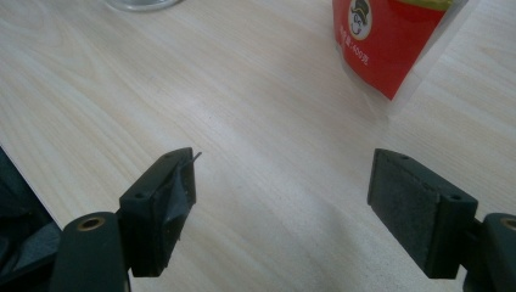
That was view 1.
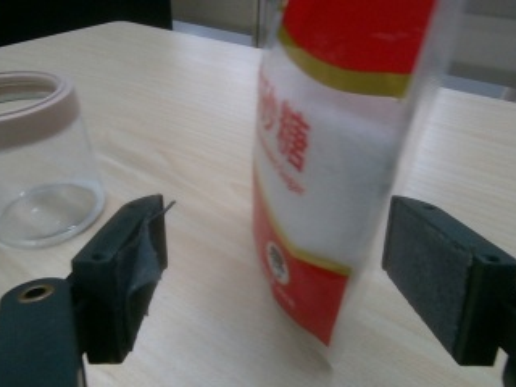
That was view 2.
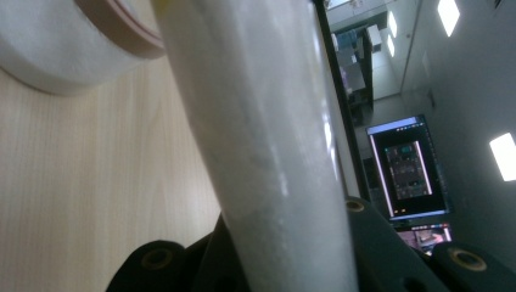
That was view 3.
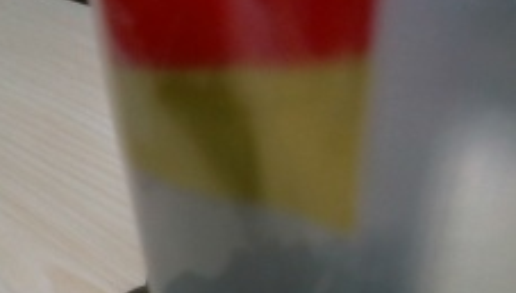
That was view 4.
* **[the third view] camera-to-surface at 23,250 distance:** 0.145 m.
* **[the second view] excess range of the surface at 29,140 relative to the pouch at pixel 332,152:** 0.065 m.
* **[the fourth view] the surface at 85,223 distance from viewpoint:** 0.227 m.
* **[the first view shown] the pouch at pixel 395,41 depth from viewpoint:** 0.121 m.
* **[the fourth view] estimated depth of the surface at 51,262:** 0.200 m.
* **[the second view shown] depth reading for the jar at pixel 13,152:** 0.181 m.
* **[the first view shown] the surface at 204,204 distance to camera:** 0.132 m.
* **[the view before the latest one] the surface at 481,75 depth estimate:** 2.911 m.
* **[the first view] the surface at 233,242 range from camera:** 0.123 m.
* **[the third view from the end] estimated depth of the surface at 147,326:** 0.186 m.
